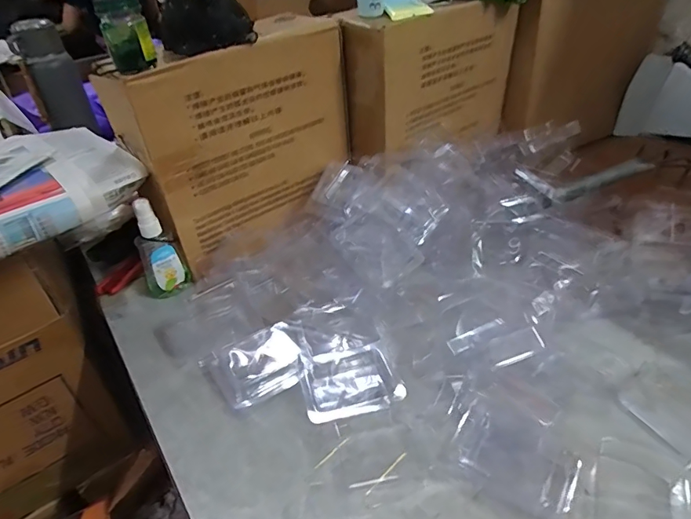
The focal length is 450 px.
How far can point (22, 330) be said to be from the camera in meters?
0.558

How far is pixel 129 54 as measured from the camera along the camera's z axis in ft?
1.421

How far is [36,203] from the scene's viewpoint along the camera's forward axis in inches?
18.06

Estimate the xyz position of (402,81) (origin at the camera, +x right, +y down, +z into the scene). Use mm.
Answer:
(75, -235, 595)

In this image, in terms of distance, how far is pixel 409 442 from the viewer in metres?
0.412

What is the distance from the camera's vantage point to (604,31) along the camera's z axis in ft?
2.458

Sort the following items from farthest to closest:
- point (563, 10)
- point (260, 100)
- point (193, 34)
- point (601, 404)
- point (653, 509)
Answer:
point (563, 10) > point (260, 100) > point (193, 34) > point (601, 404) > point (653, 509)

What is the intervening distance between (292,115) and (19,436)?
58.5 centimetres

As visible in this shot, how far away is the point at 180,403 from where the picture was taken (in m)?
0.467

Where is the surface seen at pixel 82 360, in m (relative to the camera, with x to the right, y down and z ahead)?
(-0.371, 0.141, 0.633)

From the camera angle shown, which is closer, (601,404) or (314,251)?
(601,404)

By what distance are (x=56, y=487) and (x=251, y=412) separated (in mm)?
506

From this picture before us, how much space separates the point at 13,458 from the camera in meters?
0.642

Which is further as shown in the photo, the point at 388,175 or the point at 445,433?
the point at 388,175

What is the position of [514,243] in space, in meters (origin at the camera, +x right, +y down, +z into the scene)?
(0.203, -0.019, 0.551)

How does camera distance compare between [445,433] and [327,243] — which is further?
[327,243]

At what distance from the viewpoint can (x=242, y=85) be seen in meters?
0.521

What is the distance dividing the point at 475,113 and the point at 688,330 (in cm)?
40.8

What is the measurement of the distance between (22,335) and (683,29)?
1185mm

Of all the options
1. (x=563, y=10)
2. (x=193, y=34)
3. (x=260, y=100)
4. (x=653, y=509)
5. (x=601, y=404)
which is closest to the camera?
(x=653, y=509)

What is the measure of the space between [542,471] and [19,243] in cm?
52.7

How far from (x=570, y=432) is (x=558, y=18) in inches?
23.13

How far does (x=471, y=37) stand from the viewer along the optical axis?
2.102 feet
